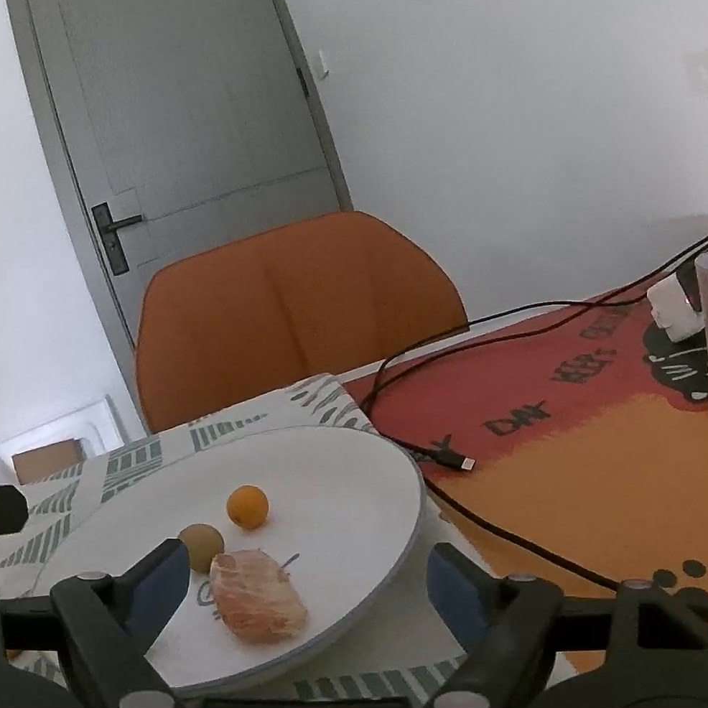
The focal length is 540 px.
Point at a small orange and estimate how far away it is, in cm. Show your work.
Location: (247, 506)
Endpoints: (247, 485), (247, 531)
Size in pixels = 531 − 485 = 46 px
Real size ≈ 2.7 cm
Depth = focal length × real size / size in pixels = 540 × 2.7 / 46 = 31.7 cm
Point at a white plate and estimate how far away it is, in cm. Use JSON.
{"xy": [383, 492], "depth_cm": 26.4}
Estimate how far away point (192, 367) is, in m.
0.73
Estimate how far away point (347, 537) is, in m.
0.27
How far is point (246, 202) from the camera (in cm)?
161.8
